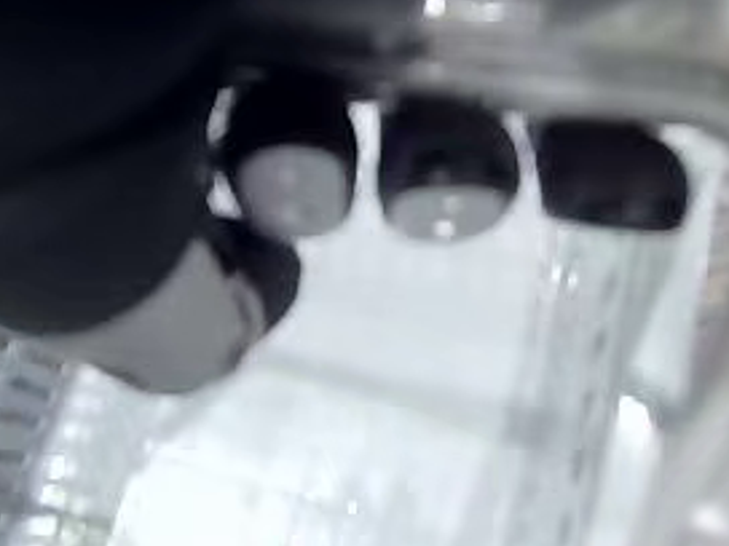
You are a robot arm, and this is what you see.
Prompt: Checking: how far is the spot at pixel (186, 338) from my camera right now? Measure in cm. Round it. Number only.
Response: 10

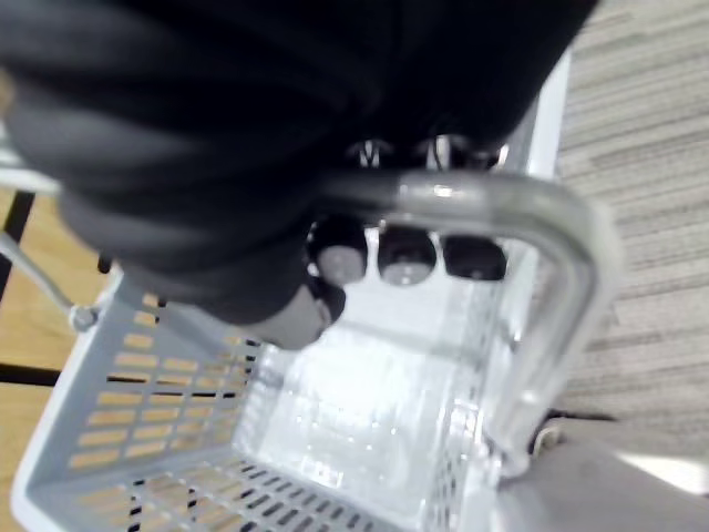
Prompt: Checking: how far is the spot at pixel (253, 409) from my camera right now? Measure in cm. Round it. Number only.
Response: 37

